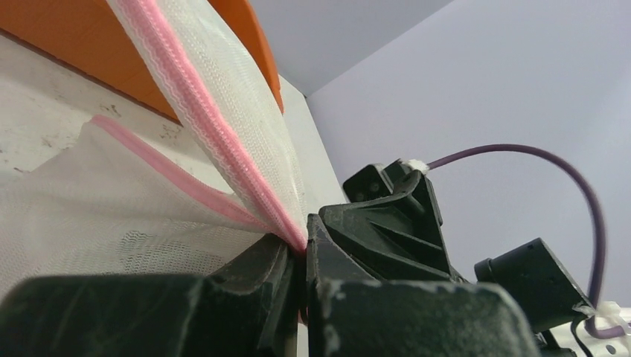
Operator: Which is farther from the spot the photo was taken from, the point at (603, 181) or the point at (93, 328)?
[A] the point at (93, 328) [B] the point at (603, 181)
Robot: B
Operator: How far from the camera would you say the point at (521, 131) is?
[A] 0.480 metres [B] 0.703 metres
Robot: B
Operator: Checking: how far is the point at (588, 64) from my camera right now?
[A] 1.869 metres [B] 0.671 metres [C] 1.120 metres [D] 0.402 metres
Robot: B
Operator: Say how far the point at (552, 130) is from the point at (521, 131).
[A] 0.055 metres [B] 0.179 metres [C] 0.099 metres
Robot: A
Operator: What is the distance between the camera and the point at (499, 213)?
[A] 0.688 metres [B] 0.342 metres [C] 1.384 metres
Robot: A
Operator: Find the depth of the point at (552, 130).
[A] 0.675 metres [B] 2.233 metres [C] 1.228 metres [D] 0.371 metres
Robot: A
